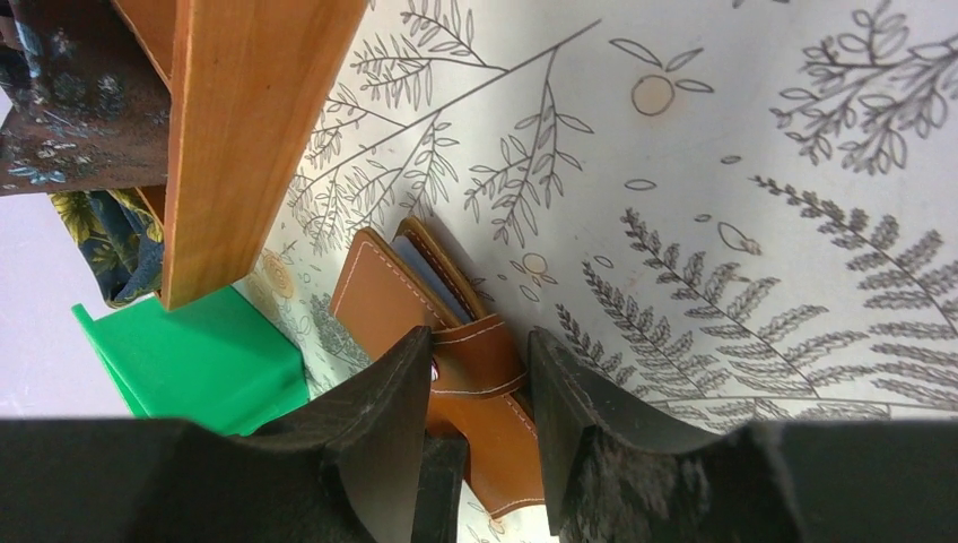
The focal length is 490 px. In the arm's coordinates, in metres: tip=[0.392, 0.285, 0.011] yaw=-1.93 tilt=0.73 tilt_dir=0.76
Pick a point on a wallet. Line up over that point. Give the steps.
Wallet: at (403, 289)
Spot straight below the gripper: (480, 337)
Offset right in the picture: about -0.026 m
Offset up in the picture: about 0.009 m
Picture right, in the arm's axes = (cos(yaw), sin(yaw)) = (cos(-1.93), sin(-1.93)) = (-0.352, -0.936)
Picture up, in the arm's axes = (-sin(yaw), cos(yaw)) = (0.936, -0.352)
Move = offset right * picture right + offset up * picture up = -0.026 * (-0.352, -0.936) + 0.009 * (0.936, -0.352) = (0.018, 0.021) m
Goal = tip + move = (0.392, 0.285) + (0.018, 0.021) = (0.410, 0.306) m
Distance to move = sqrt(0.018^2 + 0.021^2) = 0.028 m
Lined up to begin with (within 0.02 m)? 0.028 >= 0.02, so no
